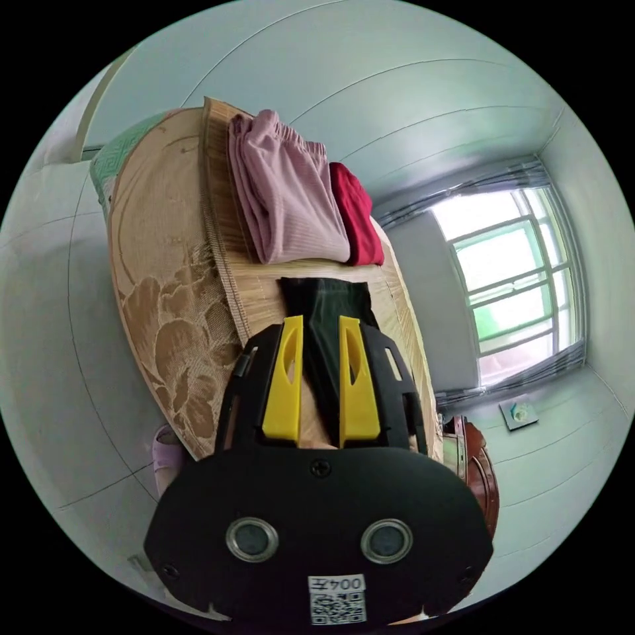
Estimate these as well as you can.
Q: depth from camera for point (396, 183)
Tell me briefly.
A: It's roughly 231.7 cm from the lens.
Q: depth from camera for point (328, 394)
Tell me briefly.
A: It's roughly 36.4 cm from the lens.
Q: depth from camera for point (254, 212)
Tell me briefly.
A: It's roughly 31.7 cm from the lens.
